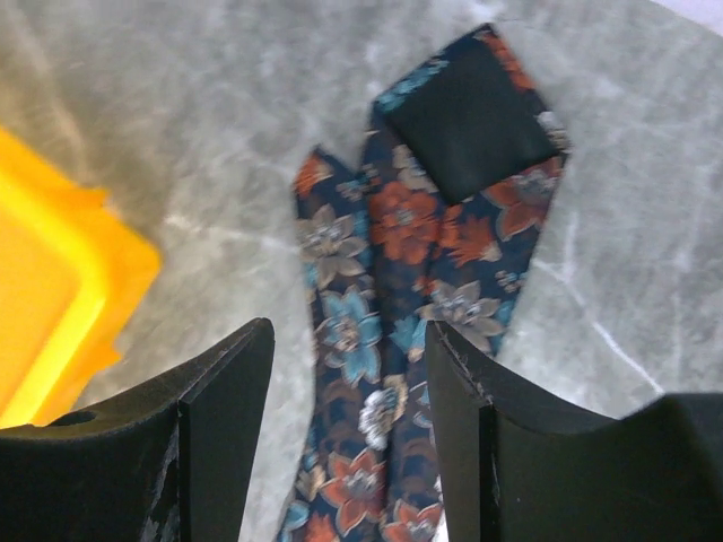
The camera's distance to the surface at x=124, y=332 comes out to 23.6 centimetres.
From the surface at x=545, y=151 to the surface at x=353, y=278 it is 9.0 centimetres.
The surface at x=373, y=127 appears at a camera distance of 19.8 centimetres.
